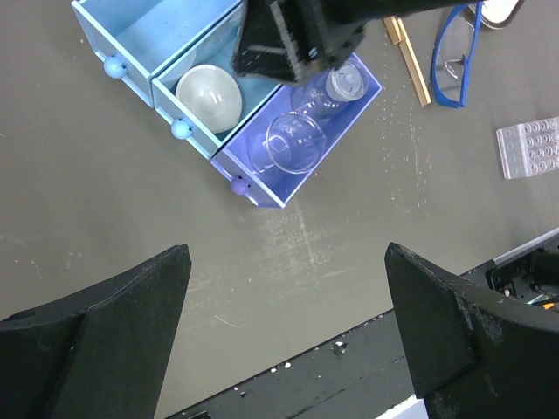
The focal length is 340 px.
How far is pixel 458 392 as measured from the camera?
0.281 feet

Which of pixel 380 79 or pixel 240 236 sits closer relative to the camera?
pixel 240 236

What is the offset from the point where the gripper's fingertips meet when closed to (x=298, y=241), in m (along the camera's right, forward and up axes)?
(0.015, 0.242, -0.017)

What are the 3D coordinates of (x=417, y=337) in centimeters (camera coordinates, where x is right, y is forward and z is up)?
(4.4, 11.3, -4.2)

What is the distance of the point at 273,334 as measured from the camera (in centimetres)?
37.9

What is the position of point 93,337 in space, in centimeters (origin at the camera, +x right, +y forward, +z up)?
(-4.4, 7.7, -2.9)

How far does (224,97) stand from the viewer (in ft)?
1.103

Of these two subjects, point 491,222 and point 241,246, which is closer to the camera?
point 241,246

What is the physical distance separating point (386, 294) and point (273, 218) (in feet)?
0.585

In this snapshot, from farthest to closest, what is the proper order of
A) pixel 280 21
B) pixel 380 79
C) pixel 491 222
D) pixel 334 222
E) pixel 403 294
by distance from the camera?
1. pixel 491 222
2. pixel 380 79
3. pixel 334 222
4. pixel 280 21
5. pixel 403 294

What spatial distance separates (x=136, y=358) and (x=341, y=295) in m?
0.334

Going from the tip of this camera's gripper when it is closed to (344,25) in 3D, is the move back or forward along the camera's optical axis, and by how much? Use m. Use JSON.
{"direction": "forward", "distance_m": 0.058}

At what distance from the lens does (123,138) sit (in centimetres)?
33.0

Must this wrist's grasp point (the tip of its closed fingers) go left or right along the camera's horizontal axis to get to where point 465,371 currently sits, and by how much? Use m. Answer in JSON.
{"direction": "right", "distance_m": 0.043}

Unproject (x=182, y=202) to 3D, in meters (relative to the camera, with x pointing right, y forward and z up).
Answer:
(-0.104, 0.348, 0.008)

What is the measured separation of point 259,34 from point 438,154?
328 millimetres

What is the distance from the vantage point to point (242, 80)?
1.208 ft

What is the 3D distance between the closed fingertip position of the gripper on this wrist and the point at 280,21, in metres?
0.141

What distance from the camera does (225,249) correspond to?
362 mm

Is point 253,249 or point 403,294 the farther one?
point 253,249

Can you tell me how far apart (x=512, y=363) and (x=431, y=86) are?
0.471m

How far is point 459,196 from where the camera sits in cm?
47.5

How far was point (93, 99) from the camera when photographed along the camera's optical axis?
32.2 cm

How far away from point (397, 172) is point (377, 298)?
16.3cm

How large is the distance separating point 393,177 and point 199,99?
0.256m

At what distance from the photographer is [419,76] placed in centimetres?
44.0

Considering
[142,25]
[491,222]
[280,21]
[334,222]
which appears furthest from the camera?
[491,222]
